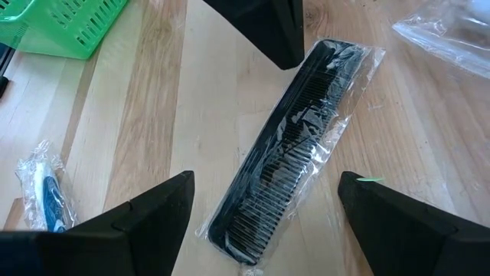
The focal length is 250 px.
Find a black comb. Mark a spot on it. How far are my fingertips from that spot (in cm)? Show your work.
Where the fingertips would meet: at (269, 182), depth ≈ 10.9 cm
Black comb: at (257, 198), depth ≈ 12.1 cm
Ahead = object depth − fingertip depth = 12.1 − 10.9 = 1.2 cm
Right of the fingertips ≈ -0.5 cm
Down from the fingertips ≈ 1.0 cm
Total distance = √(ahead² + right² + down²) = √(1.2² + (-0.5)² + 1.0²) = 1.6 cm
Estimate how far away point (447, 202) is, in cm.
9.6
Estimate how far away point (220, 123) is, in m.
0.148
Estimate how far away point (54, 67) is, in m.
0.244
